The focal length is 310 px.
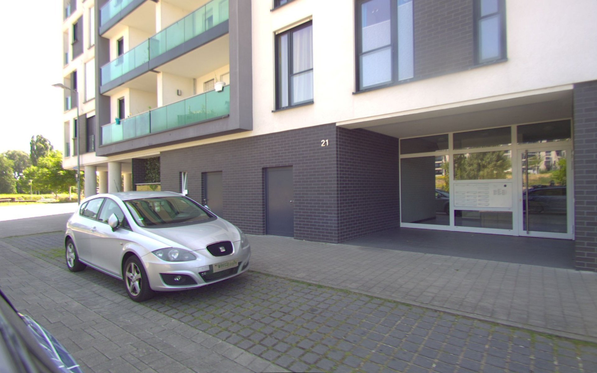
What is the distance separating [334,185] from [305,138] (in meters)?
1.51

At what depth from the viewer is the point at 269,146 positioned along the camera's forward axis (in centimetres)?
912

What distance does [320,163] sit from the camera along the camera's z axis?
803cm

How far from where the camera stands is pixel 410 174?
10.4m

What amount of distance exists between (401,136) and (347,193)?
3700 millimetres

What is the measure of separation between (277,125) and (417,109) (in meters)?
3.86

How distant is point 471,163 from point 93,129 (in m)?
19.5

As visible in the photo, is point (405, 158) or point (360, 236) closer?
point (360, 236)

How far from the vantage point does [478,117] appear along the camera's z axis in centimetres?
768

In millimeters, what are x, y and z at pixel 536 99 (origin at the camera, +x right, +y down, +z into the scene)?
(4514, -1563, 5770)

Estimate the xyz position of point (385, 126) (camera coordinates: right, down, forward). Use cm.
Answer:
(256, -161, 869)

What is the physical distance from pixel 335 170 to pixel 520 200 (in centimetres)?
512

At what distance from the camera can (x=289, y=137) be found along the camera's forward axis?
8.58 meters

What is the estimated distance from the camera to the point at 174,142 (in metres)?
11.7

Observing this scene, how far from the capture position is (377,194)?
9255 millimetres

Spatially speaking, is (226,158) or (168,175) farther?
(168,175)

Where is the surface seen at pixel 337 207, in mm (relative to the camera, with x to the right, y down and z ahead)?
(1085, 539, 7668)

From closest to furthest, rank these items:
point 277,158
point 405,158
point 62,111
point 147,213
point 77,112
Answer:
point 147,213
point 277,158
point 405,158
point 77,112
point 62,111

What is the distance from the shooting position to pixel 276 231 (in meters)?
9.14

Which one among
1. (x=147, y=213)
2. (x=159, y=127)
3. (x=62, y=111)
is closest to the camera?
(x=147, y=213)

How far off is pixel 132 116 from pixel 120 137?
4.34 feet

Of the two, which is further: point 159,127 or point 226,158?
point 159,127

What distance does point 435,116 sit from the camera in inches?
299
